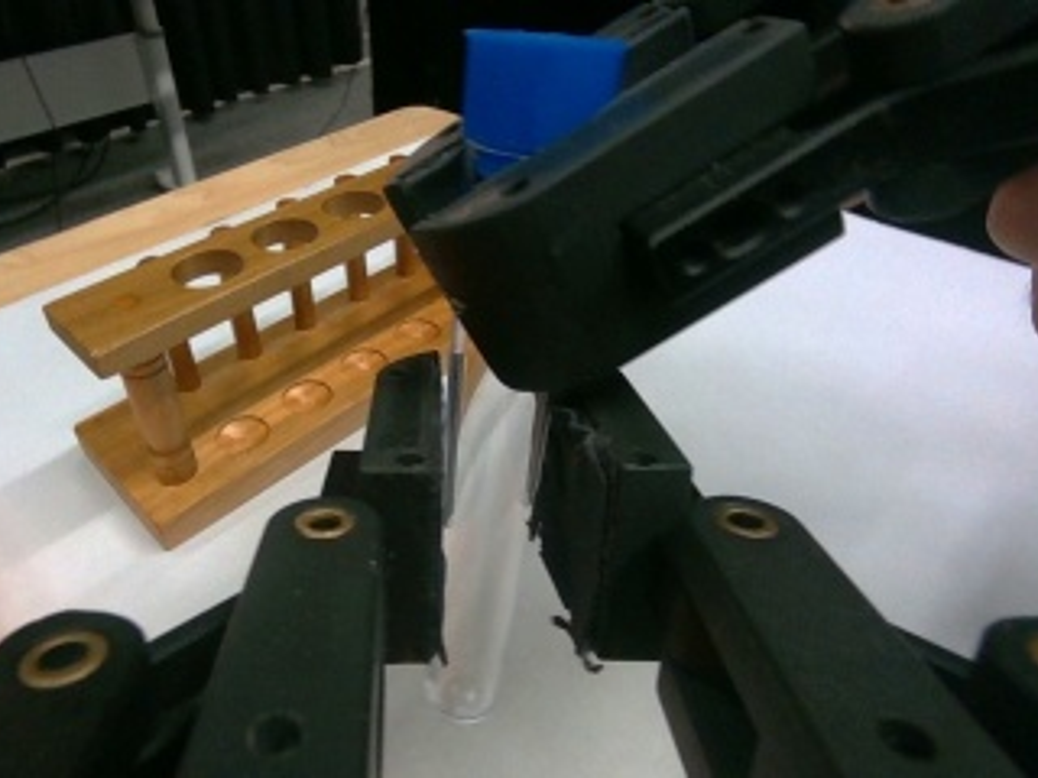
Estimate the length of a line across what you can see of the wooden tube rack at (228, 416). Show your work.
Real span: about 8.9 cm
Edges: (208, 236), (306, 459)
Span in pixels = sqrt((306 - 208)^2 + (459 - 236)^2) = 244 px
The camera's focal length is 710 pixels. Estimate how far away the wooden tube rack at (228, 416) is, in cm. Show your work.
Distance = focal length * real span / span in pixels = 710 * 8.9 / 244 = 25.9 cm
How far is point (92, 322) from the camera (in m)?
0.198
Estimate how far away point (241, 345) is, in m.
0.293
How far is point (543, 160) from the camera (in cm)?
7.1
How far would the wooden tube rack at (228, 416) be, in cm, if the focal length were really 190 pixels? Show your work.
Distance = focal length * real span / span in pixels = 190 * 8.9 / 244 = 6.9 cm
